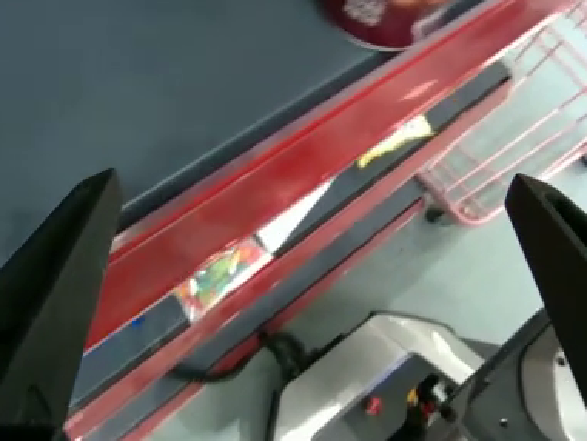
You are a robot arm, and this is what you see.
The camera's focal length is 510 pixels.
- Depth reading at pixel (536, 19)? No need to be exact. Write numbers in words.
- thirty-one centimetres
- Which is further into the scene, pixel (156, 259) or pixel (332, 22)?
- pixel (332, 22)
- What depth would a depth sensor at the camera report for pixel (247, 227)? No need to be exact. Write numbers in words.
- twenty-three centimetres
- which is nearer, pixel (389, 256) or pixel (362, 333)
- pixel (362, 333)
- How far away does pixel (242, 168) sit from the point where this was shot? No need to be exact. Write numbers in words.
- twenty-one centimetres
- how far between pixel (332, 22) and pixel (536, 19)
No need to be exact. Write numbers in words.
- fifteen centimetres
